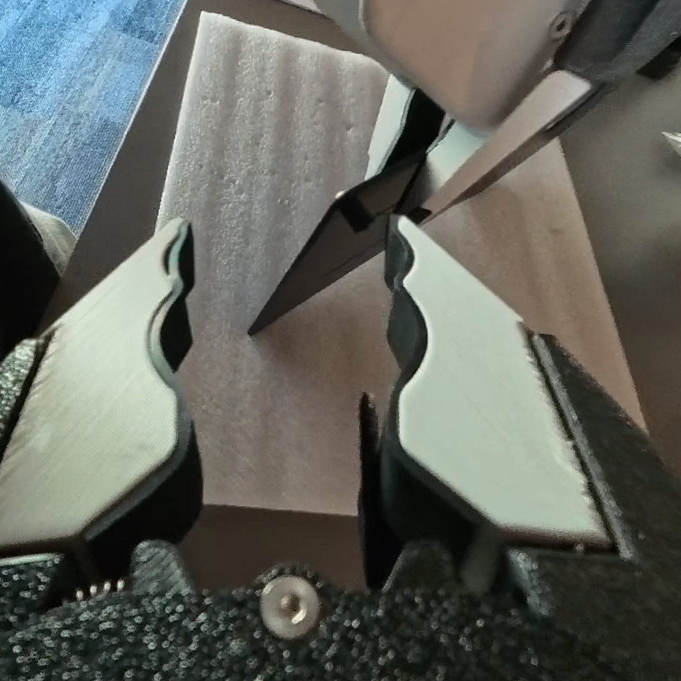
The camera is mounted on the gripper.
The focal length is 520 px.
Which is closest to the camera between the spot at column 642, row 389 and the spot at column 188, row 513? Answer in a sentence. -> Looking at the spot at column 642, row 389 and the spot at column 188, row 513, the camera sits closer to the spot at column 188, row 513.
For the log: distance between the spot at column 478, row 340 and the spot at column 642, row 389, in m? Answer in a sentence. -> The spot at column 478, row 340 and the spot at column 642, row 389 are 0.284 m apart.
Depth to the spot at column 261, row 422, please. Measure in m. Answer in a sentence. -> The depth of the spot at column 261, row 422 is 0.239 m.
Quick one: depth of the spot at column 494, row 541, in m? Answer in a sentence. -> The range from the camera to the spot at column 494, row 541 is 0.067 m.
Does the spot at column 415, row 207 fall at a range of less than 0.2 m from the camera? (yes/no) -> Yes.
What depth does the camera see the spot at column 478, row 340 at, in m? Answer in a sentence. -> Along the camera's viewing axis, the spot at column 478, row 340 is 0.094 m out.
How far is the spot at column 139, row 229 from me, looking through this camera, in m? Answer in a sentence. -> The depth at the spot at column 139, row 229 is 0.253 m.
